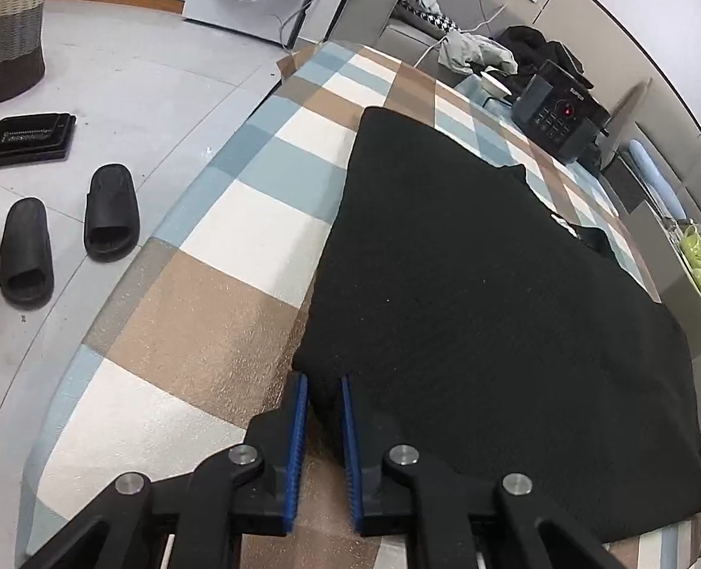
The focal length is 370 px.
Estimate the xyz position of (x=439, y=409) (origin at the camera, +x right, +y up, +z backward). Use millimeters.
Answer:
(41, -56, -158)

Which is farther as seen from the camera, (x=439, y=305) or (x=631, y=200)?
(x=631, y=200)

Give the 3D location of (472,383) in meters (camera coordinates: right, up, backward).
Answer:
(0.062, -0.049, -0.175)

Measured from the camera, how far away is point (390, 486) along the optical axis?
0.07 meters

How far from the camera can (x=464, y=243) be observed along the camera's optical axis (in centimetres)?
23.9

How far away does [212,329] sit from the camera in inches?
6.04

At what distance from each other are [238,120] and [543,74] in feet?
3.25

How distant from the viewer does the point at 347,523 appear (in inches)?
5.07

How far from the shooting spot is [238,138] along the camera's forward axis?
236 millimetres

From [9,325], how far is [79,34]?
153.2cm

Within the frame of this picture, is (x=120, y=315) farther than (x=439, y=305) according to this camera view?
No

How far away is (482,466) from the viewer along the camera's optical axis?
5.95 inches

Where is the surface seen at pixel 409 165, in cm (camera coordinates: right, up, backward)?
(4.5, 9.0, -26.8)

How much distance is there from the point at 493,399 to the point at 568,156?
1127 mm

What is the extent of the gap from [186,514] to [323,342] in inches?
3.87

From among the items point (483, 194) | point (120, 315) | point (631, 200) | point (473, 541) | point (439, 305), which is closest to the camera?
point (473, 541)

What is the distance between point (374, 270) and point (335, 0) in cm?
165.3

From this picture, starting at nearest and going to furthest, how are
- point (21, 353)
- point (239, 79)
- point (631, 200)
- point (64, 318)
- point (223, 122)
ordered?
point (21, 353), point (64, 318), point (223, 122), point (239, 79), point (631, 200)

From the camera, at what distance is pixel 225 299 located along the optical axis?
0.17m

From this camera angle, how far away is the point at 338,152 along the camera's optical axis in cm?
27.0

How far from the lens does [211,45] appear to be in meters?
1.35

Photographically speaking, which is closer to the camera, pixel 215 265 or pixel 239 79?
pixel 215 265

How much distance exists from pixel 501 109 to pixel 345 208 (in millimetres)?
1123
